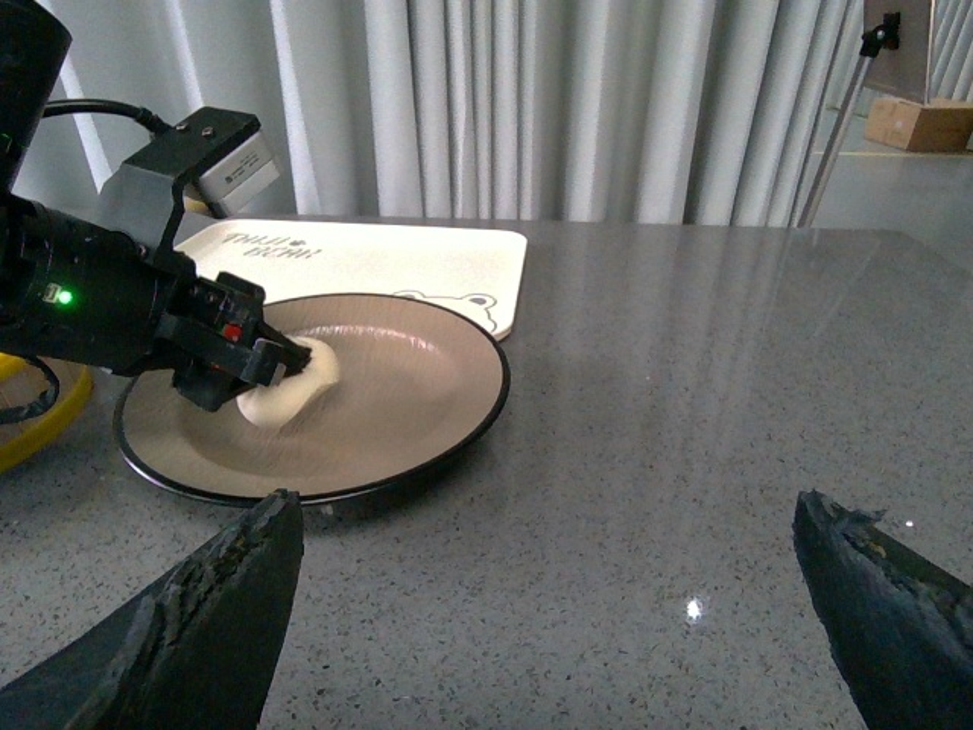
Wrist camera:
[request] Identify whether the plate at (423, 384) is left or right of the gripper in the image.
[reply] Confirmed: left.
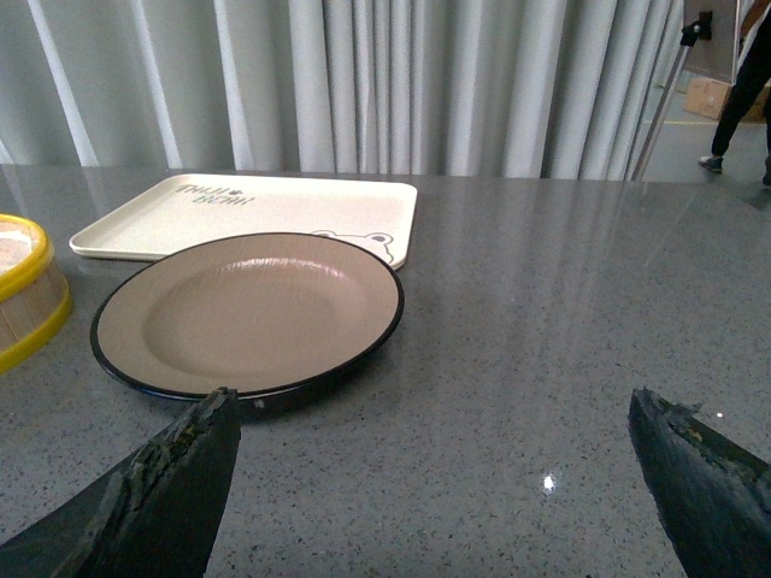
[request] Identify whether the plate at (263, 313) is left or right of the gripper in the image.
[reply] Confirmed: left.
